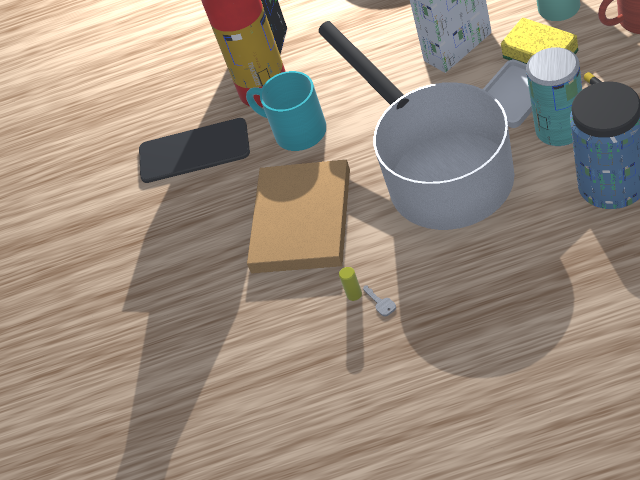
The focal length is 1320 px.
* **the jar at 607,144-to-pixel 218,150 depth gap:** 1.0ft.
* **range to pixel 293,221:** 5.6ft.
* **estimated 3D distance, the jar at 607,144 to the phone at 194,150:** 2.0ft.
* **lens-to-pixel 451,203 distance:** 5.4ft.
